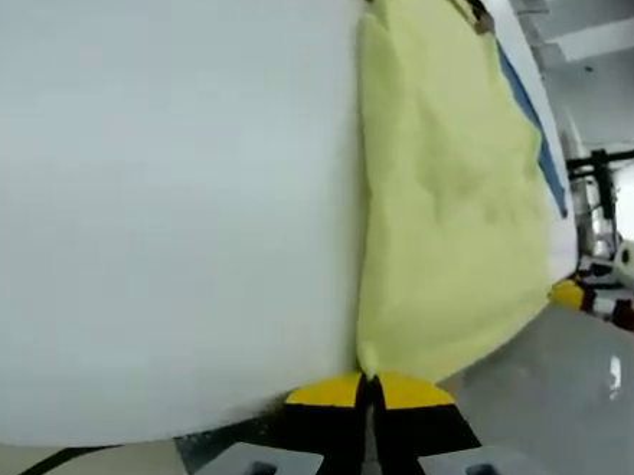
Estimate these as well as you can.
Q: Work out how far pixel (552,292) is from the camera's viewpoint. I need it in cm. Digits only.
A: 32.1
Q: Does the camera see pixel (412,52) at a greater distance than pixel (297,174)? Reply YES or NO.
A: YES
Q: Please tell me the depth of pixel (480,268) as seen from the camera. I need it in cm. Digits only.
A: 18.7
Q: Please tell me the depth of pixel (293,330) as seen from the camera. I need it in cm. Digits only.
A: 10.8
Q: How far do you reckon pixel (552,292) is from pixel (480,268) (cm)? Digits only.
A: 25.2
Q: Need depth of pixel (396,275) from the camera. I need it in cm. Digits only.
A: 12.7
Q: Guess how far pixel (162,30) is from the lens. I need it in cm. Digits only.
A: 8.6
